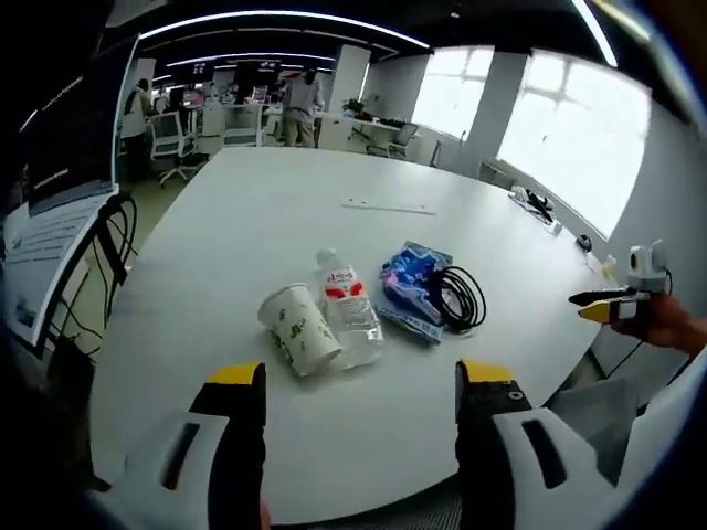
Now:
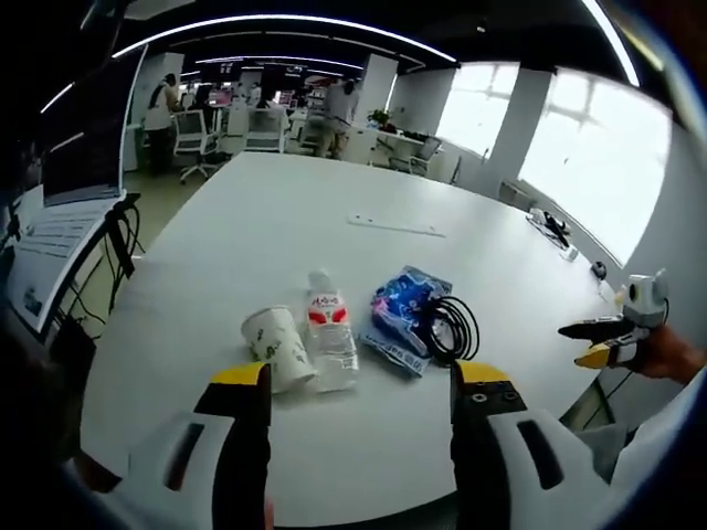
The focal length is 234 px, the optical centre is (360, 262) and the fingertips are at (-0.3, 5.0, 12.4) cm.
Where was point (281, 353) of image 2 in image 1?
[307, 330]
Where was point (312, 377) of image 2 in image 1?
[338, 352]
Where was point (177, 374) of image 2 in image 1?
[188, 370]
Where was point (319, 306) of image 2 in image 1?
[335, 281]
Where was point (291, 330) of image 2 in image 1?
[313, 307]
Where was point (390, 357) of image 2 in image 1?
[408, 326]
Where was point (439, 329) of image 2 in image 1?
[447, 298]
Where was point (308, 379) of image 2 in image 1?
[334, 355]
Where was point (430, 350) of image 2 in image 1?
[443, 317]
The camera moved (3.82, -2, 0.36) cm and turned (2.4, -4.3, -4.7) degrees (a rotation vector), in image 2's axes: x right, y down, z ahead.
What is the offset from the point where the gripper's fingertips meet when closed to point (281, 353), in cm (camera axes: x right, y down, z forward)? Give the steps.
Match in image 1: (307, 330)
Lens distortion: too large to triangulate
Depth ≈ 21.3 cm
Right of the camera ≈ -8.0 cm
Down from the camera ≈ 9.1 cm
From the fingertips = (right, down, depth) - fingertips = (-8.0, 9.1, 21.3) - (-0.3, 5.0, 12.4) = (-7.7, 4.1, 8.9) cm
Between the fingers? no
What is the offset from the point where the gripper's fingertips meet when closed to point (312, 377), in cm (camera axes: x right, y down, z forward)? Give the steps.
Match in image 1: (338, 352)
Lens distortion: too large to triangulate
Depth ≈ 23.0 cm
Right of the camera ≈ -5.3 cm
Down from the camera ≈ 12.5 cm
From the fingertips = (right, down, depth) - fingertips = (-5.3, 12.5, 23.0) - (-0.3, 5.0, 12.4) = (-5.0, 7.5, 10.6) cm
Between the fingers? no
